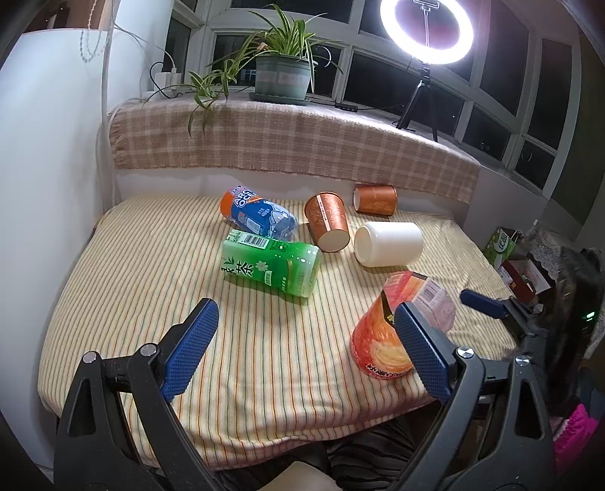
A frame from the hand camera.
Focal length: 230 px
- estimated depth of the point at <192, 385>: 179 mm
- which nearer the point at <332, 198> or the point at <424, 405>: the point at <424, 405>
- viewer distance to the point at <382, 338>: 192 mm
